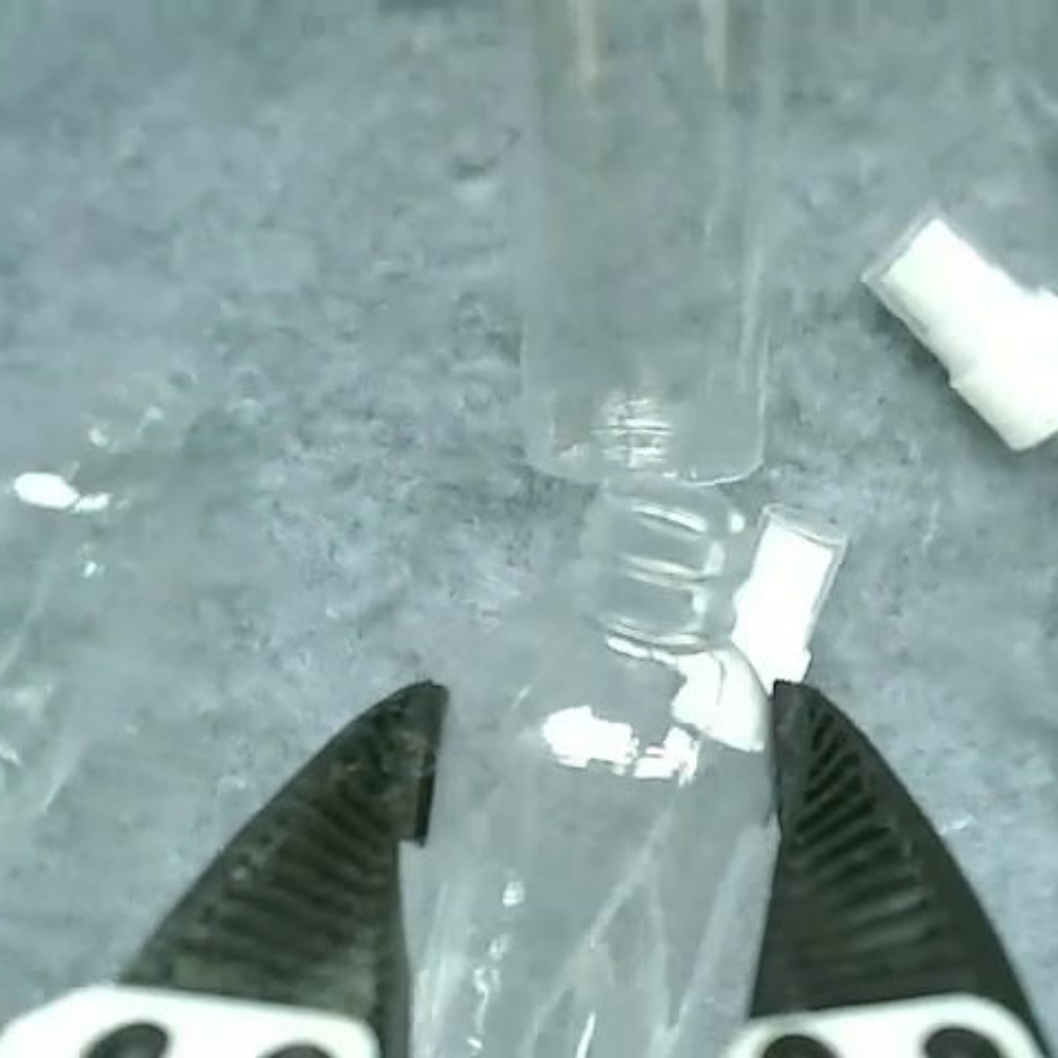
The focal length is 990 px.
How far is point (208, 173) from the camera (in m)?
0.19
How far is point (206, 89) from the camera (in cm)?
18.4
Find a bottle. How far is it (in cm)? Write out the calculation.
Pixel: (655, 93)
Edge pixels: (524, 237), (764, 243)
Size in the image = √((764 - 524)² + (243 - 237)²) = 240 px
Real size ≈ 4.5 cm
Distance = focal length · real size / size in the image = 990 · 4.5 / 240 = 18.6 cm
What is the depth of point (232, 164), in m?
0.19
